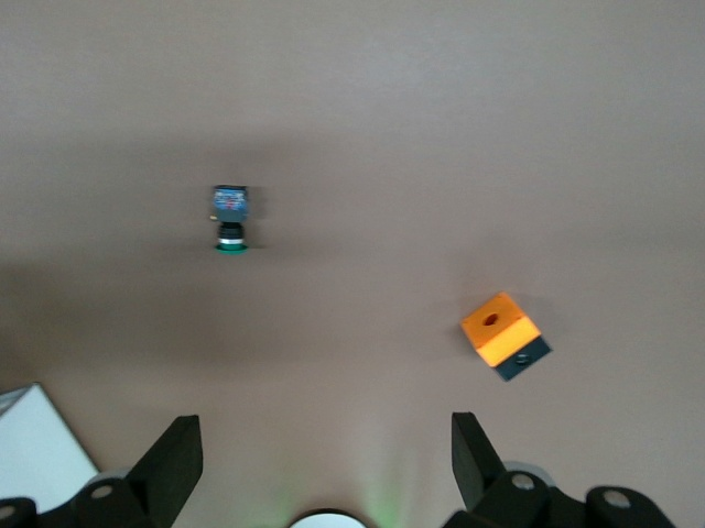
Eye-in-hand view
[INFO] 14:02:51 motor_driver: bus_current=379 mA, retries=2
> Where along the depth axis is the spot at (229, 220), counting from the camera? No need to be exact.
49 centimeters.
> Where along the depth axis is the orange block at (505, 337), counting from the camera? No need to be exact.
51 centimeters.
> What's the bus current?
379 mA
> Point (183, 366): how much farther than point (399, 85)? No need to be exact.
11 centimeters.
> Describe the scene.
A plain greyish-beige surface holds a small blue, black and green item on the left and an orange block with a dark end on the right. Black gripper fingers reach in from the bottom corners. A white object is partly in view at the lower left, and a white rounded shape shows at the bottom edge.
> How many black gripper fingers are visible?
Two black gripper fingers are visible.
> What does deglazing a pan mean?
Adding liquid to loosen the browned bits.
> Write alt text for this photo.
Two small objects lie on a plain greyish-beige surface, seen from above a black robot gripper.
